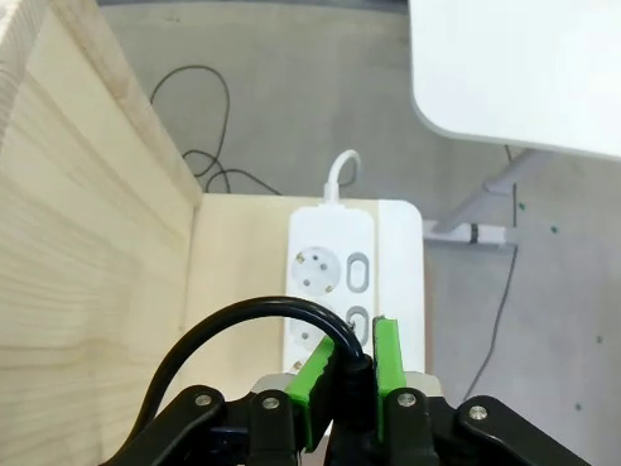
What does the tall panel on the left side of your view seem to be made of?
It seems to be made of pale wood.
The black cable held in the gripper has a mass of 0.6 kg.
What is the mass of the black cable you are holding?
The black cable has a mass of 0.6 kg.
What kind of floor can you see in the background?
A plain grey floor
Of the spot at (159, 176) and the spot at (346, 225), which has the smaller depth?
The spot at (159, 176).
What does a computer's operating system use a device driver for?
It uses a device driver to communicate with and control a piece of hardware.
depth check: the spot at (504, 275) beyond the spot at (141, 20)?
No.
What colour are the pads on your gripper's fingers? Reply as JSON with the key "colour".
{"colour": "green"}
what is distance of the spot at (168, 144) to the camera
30 centimetres.
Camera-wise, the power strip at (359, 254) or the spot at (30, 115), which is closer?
The spot at (30, 115).
